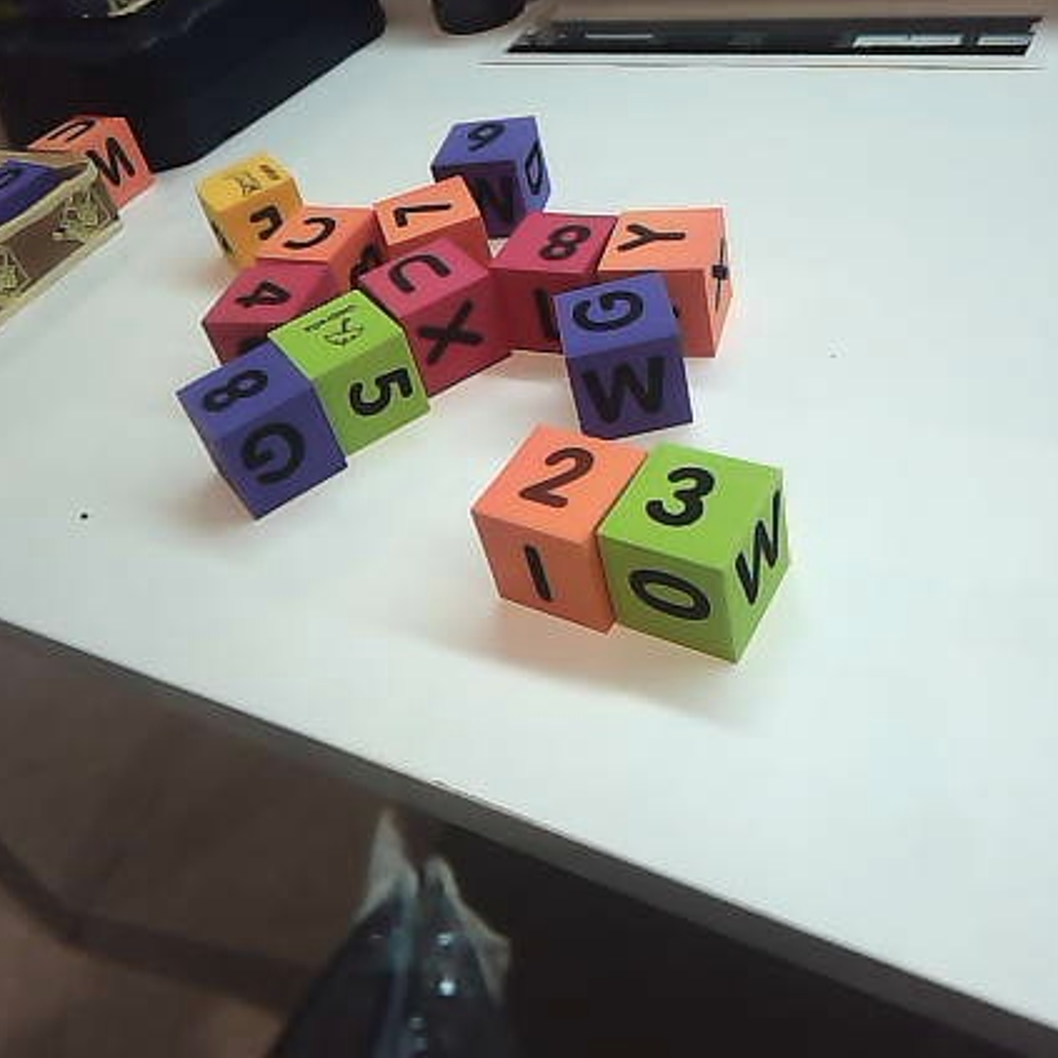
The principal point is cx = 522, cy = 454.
- Hey, could you tell me where the scattered letter blocks sits relative to the gripper camera? Give me x, y, z in cm, with the axes defined as x right, y down, z forward.
= [-4.1, -7.5, 54.0]
